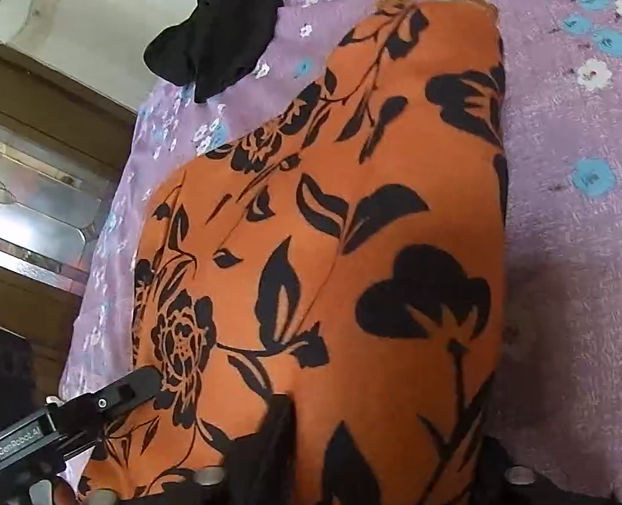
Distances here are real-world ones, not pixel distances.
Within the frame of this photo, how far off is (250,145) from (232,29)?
31.7cm

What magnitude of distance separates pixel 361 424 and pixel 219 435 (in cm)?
8.2

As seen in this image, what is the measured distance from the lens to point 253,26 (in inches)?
15.71

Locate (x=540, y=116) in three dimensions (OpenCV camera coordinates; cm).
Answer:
(9.2, -6.0, 13.0)

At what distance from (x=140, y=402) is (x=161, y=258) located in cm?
8.6

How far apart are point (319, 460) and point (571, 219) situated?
4.31 inches

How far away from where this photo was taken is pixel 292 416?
97 mm

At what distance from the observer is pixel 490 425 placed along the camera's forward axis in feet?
0.326

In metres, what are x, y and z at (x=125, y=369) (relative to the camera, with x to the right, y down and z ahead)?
(-0.182, 0.106, 0.324)

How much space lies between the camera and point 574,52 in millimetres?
129

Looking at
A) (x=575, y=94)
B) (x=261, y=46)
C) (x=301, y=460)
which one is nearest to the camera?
(x=301, y=460)

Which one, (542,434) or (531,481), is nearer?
(531,481)

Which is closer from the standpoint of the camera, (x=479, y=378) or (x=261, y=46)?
(x=479, y=378)

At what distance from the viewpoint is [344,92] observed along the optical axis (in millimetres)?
149

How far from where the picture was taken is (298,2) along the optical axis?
0.377 m

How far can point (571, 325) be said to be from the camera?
0.094 meters

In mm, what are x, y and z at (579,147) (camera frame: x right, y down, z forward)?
(98, -44, 113)

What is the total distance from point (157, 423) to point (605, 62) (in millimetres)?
279

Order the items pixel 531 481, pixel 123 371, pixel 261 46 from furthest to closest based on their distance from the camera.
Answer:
pixel 261 46 > pixel 123 371 > pixel 531 481

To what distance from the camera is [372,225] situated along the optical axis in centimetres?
9.4

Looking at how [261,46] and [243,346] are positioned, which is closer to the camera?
[243,346]

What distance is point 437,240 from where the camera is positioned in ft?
0.276
